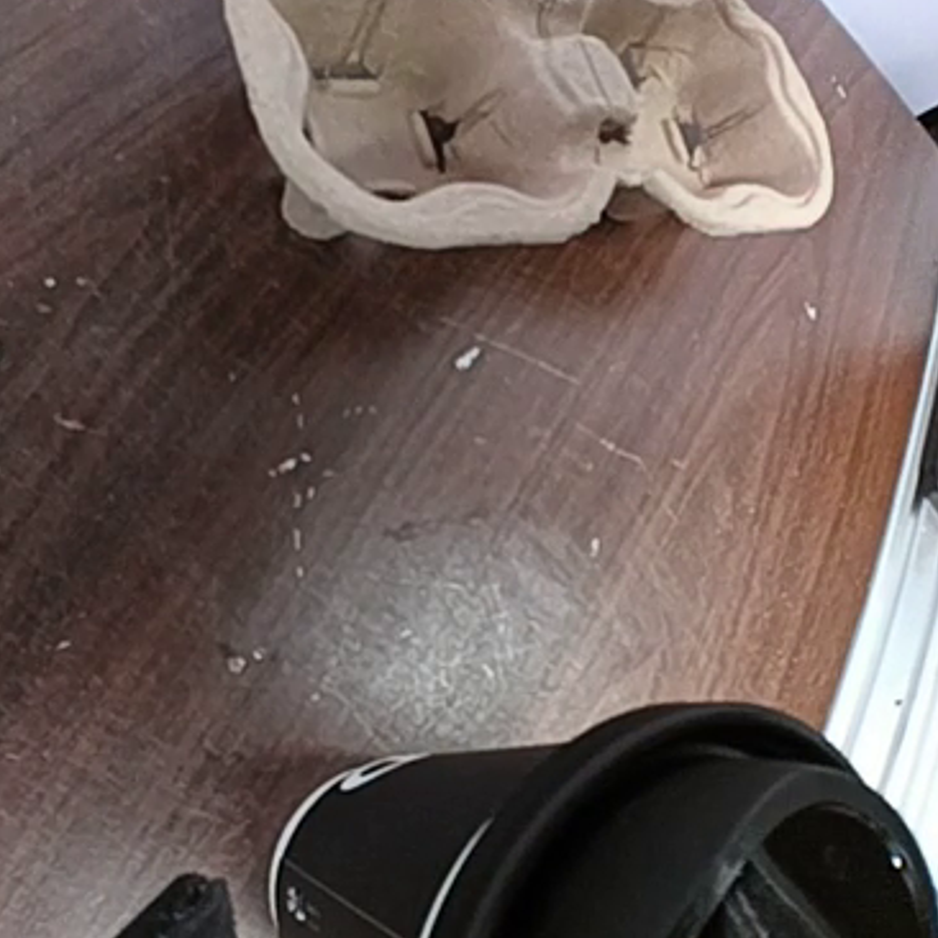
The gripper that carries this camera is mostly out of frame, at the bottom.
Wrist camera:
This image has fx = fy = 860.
The horizontal and vertical correction to target the black cup at x=483, y=908 is 0.2 centimetres right and 0.7 centimetres up.
